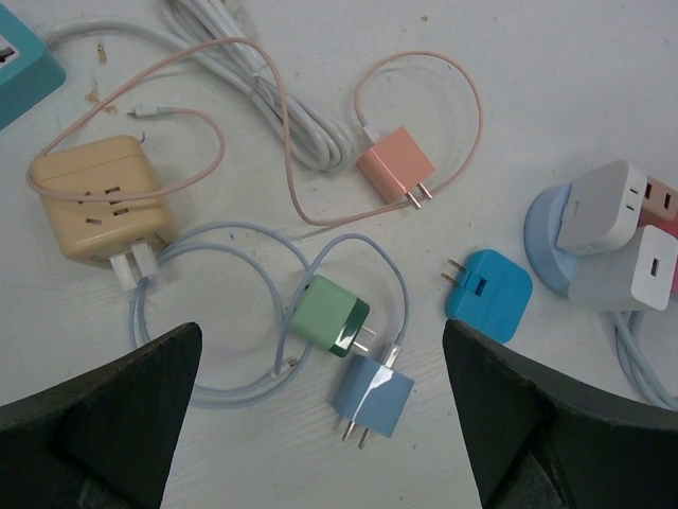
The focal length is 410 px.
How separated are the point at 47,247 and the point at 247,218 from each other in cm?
12.7

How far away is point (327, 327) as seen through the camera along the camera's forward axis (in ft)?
0.88

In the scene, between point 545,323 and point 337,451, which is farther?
point 545,323

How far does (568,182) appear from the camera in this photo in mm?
331

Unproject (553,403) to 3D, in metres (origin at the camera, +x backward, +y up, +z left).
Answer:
(-0.074, -0.026, -0.038)

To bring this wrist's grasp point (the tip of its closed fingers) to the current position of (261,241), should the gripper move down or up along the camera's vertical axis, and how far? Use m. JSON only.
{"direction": "up", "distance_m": 0.036}

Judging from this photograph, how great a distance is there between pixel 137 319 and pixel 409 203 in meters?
0.21

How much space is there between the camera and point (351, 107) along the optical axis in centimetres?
32.5

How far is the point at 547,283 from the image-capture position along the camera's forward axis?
0.34 meters

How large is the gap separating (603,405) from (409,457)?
0.848 ft

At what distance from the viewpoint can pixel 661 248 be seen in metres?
0.28

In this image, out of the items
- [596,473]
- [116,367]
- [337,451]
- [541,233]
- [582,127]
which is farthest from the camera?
[582,127]

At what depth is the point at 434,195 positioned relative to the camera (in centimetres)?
33.3

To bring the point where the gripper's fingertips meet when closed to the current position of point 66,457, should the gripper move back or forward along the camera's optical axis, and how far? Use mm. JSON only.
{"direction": "back", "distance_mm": 75}

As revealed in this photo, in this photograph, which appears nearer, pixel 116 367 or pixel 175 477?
pixel 116 367

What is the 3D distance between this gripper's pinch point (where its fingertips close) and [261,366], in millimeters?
153

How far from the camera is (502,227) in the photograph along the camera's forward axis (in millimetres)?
345

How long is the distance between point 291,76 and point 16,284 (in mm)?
234

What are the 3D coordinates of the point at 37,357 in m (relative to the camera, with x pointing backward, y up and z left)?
(-0.252, -0.062, 0.190)

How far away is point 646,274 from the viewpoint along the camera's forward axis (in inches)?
10.64

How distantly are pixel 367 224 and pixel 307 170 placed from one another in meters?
0.06

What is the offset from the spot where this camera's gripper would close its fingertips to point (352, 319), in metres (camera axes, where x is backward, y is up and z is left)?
(-0.126, -0.017, -0.012)

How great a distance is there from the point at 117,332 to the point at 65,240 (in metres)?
0.08

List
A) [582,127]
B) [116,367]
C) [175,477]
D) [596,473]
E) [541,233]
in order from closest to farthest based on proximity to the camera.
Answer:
[596,473] < [116,367] < [175,477] < [541,233] < [582,127]

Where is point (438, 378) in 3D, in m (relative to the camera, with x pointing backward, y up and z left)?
(-0.314, -0.091, -0.070)

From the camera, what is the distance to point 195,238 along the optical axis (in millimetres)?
284

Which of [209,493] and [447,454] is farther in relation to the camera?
[447,454]
